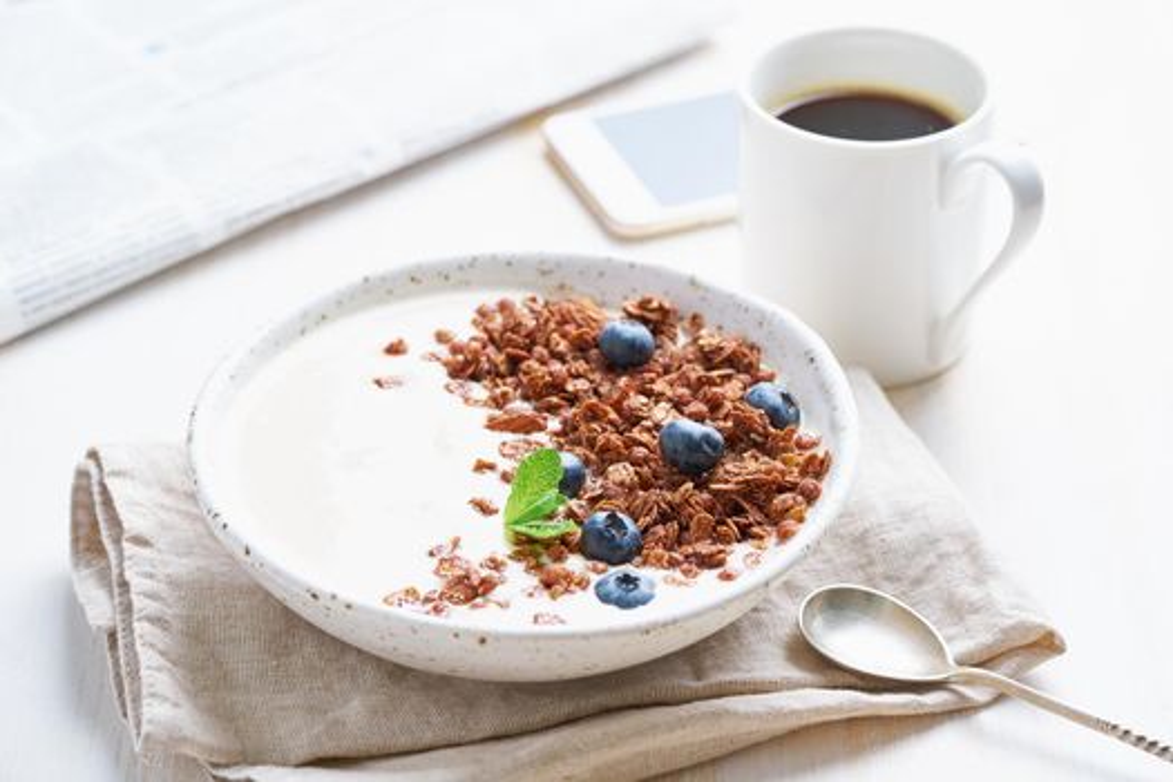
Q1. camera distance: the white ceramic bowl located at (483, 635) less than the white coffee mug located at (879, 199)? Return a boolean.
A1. True

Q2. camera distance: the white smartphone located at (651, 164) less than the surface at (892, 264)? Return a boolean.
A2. False

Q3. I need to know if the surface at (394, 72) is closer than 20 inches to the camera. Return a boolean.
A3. False

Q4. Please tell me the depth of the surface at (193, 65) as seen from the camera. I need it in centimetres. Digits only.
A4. 99.7

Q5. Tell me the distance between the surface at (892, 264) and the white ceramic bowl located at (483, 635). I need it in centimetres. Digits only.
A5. 21.2

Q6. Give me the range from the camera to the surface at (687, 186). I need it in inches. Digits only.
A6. 36.4

